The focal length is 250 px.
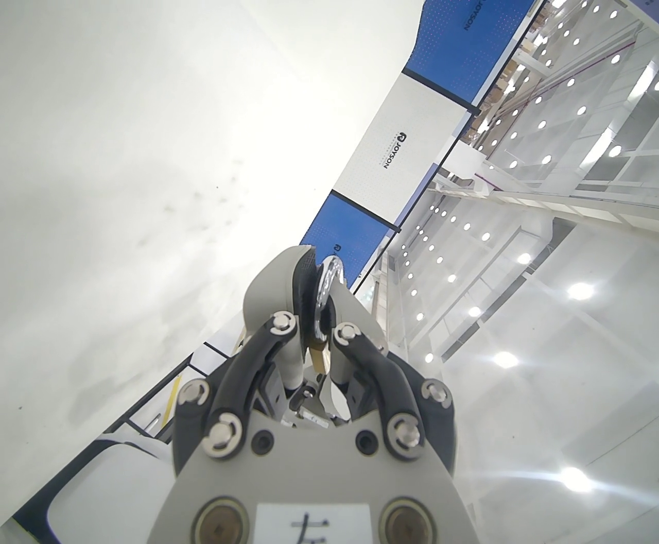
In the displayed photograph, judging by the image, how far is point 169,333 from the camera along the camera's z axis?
0.826 feet

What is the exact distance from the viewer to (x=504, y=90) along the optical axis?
10.062m

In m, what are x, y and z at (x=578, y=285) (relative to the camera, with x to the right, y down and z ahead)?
(6.151, 0.317, 5.474)

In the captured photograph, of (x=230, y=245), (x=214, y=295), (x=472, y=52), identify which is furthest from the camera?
(x=472, y=52)

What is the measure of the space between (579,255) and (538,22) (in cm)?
941.4

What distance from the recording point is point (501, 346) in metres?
6.774

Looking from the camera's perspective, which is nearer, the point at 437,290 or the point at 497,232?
the point at 497,232

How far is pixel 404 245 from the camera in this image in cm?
1344.6

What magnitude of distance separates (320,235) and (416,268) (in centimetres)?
980.2

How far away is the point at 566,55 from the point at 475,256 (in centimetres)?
763.9

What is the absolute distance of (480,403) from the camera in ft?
21.601

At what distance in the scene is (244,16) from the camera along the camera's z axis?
0.343ft

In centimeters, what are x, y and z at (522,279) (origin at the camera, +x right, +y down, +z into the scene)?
(607.9, 21.4, 716.7)

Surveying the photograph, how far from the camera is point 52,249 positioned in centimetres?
9.4

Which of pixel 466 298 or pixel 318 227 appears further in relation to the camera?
pixel 466 298

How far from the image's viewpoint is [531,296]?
259.50 inches

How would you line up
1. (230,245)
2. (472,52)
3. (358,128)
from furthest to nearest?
(472,52) → (358,128) → (230,245)

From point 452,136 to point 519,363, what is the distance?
650.6 cm

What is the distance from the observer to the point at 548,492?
4277 millimetres

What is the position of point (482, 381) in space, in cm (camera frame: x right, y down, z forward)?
(462.2, 310.6, 681.9)

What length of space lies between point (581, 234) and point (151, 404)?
30.426 feet

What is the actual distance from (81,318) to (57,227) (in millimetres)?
65

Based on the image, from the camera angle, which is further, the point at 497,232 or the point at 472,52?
the point at 497,232
